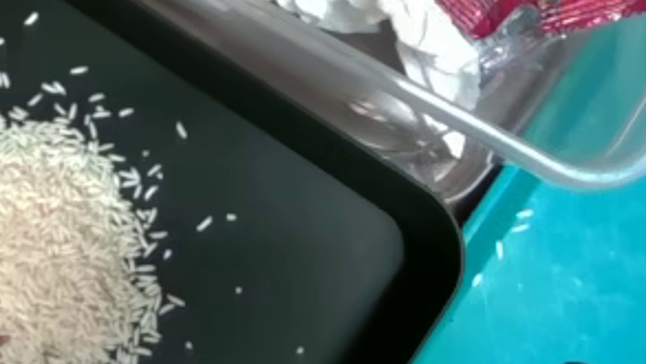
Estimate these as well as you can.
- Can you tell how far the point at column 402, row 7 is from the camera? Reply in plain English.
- Roughly 0.214 meters from the viewpoint.
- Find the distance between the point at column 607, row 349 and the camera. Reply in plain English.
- Around 0.281 meters.
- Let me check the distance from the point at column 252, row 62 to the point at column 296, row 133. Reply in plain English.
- Around 0.034 meters, point to point.
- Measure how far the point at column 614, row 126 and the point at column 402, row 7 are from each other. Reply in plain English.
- roughly 0.066 meters
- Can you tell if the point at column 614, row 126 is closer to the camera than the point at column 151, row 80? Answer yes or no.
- Yes.
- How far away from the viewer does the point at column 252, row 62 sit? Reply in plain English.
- Approximately 0.271 meters.
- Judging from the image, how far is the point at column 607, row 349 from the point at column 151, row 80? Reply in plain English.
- Looks like 0.194 meters.
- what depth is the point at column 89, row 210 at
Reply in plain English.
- About 0.263 meters.
